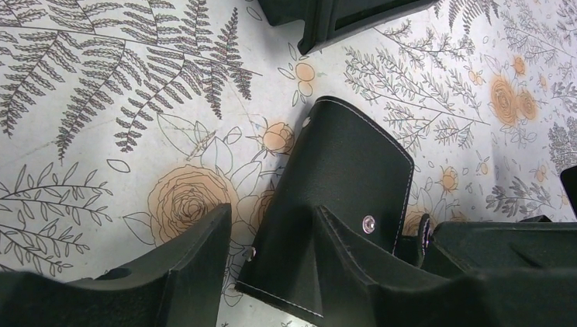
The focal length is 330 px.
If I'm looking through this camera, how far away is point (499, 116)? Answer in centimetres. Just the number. 29.2
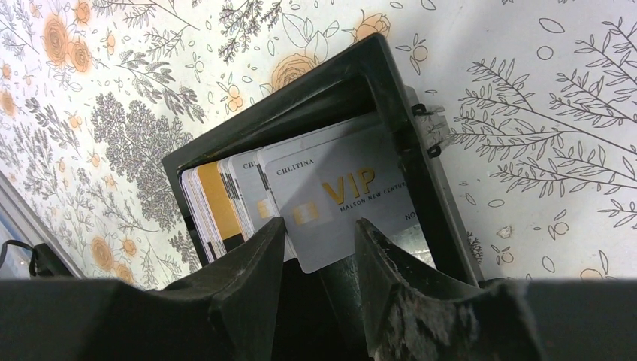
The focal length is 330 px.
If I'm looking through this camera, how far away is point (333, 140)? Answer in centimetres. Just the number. 14.8
